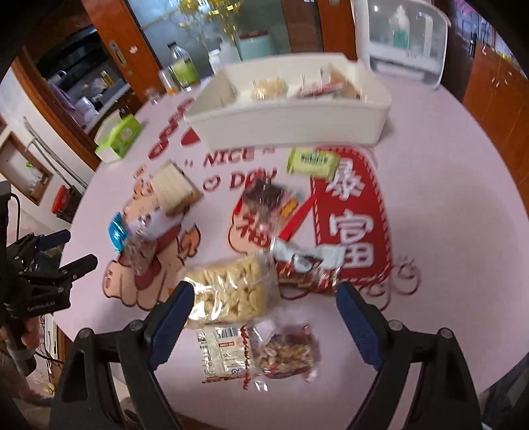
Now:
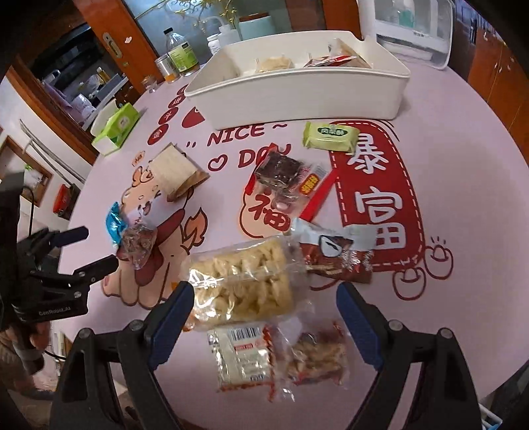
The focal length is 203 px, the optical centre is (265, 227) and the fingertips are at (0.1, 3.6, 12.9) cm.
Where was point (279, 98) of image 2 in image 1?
[269, 126]
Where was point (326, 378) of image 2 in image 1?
[294, 374]
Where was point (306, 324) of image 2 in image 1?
[278, 327]
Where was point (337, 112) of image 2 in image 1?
[322, 138]
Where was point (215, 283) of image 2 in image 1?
[204, 289]
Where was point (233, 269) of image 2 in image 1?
[219, 279]
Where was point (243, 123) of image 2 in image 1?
[236, 146]
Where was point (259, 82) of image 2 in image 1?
[252, 113]
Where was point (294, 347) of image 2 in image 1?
[266, 346]
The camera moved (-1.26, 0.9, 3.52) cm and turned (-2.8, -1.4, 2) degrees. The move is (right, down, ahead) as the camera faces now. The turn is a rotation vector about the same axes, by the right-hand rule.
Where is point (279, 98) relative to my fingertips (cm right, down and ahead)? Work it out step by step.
Same point in image 1: (269, 126)
Lens distortion: too large to triangulate
Depth by eye ≈ 22.5 cm
Right of the camera ≈ 1.9 cm
Down from the camera ≈ -17.0 cm
From the fingertips = (right, down, depth) - fingertips = (1.9, -17.0, 22.5) - (0.1, 3.6, 12.9) = (1.8, -20.6, 9.6) cm
Between the fingers? no
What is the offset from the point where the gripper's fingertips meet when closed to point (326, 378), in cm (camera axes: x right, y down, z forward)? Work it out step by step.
Same point in image 1: (294, 374)
Lens distortion: too large to triangulate
Depth by eye ≈ 12.0 cm
Right of the camera ≈ 4.8 cm
Down from the camera ≈ 11.7 cm
From the fingertips = (right, down, depth) - fingertips = (4.8, 11.7, 12.0) - (0.1, 3.6, 12.9) = (4.7, 8.1, -0.9) cm
Between the fingers? no
